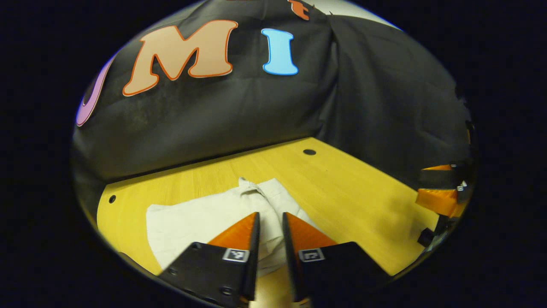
- pixel column 286, row 72 depth (from camera): 416 mm
- the table at column 341, row 188 distance from viewpoint: 352 mm
- lens-to-pixel column 266, row 125 distance: 480 mm
- camera depth of pixel column 171, row 97: 258 mm
- more distant: pixel column 350, row 68 or pixel column 350, row 231: pixel column 350, row 68
- camera-to-pixel column 165, row 159 distance: 345 mm
- spatial distance pixel column 165, row 159 to the table at column 341, row 188: 562 mm
- range to pixel column 345, row 143: 775 mm
